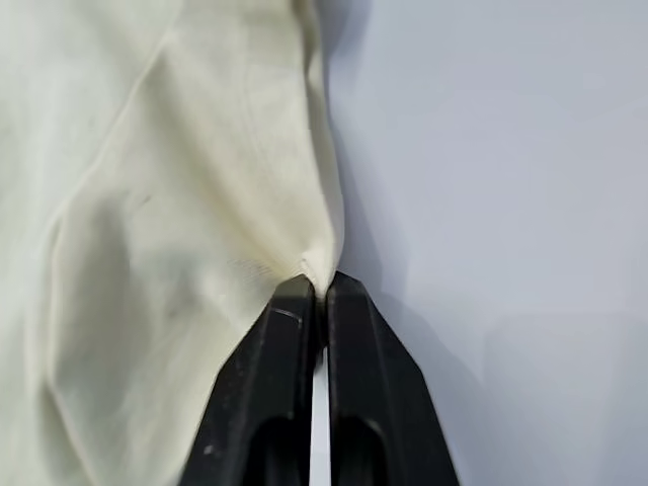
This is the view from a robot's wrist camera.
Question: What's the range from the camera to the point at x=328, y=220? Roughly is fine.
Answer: The point at x=328, y=220 sits about 0.09 metres away.

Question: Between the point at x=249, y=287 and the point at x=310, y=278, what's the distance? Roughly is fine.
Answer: Just about 0.02 metres.

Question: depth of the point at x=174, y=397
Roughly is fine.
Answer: The point at x=174, y=397 sits about 0.09 metres away.

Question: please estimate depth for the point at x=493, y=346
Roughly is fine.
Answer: It's 0.09 metres away.

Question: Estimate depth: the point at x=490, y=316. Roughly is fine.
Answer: Approximately 0.09 metres.

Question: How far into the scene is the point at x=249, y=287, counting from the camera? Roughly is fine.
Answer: That's 0.09 metres.

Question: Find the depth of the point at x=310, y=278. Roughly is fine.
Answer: The camera is 0.08 metres from the point at x=310, y=278.

